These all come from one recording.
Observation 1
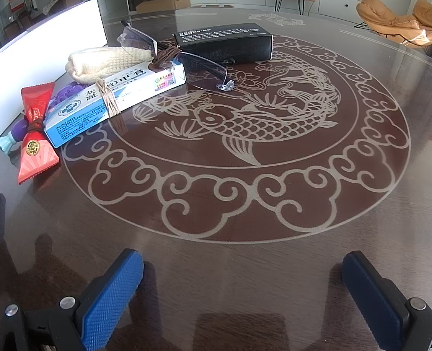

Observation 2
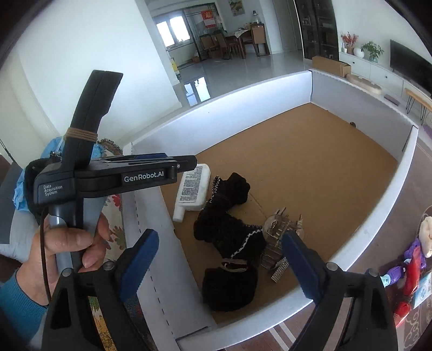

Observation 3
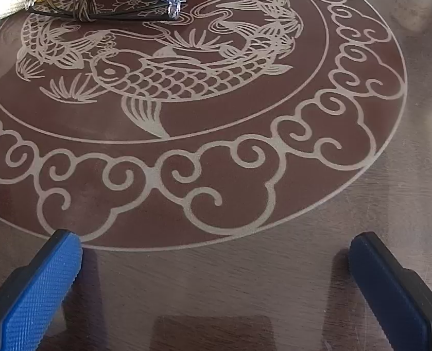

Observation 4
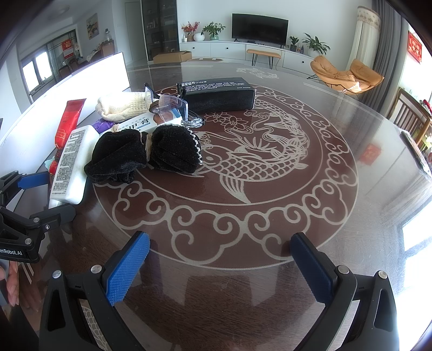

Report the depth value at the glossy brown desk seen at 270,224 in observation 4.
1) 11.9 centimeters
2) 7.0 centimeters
1) 11.9 centimeters
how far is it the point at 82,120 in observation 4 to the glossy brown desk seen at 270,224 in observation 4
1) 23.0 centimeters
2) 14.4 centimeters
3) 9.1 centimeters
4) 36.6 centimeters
4) 36.6 centimeters
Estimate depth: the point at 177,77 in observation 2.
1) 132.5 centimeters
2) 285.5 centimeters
2) 285.5 centimeters
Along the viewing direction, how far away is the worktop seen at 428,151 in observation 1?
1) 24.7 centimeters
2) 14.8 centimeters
2) 14.8 centimeters
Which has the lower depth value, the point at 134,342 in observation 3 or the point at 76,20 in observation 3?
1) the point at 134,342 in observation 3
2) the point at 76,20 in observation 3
1) the point at 134,342 in observation 3
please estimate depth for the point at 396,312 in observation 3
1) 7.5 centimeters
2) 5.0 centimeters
1) 7.5 centimeters
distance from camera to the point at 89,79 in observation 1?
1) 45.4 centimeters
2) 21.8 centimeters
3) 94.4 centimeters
2) 21.8 centimeters
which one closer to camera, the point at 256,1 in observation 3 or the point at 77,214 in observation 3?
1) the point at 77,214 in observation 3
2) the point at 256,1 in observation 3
1) the point at 77,214 in observation 3
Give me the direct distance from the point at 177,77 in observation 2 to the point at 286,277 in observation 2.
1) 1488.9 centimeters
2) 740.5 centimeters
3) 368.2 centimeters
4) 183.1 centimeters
3) 368.2 centimeters
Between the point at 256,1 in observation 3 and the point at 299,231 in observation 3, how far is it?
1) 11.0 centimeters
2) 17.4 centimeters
2) 17.4 centimeters
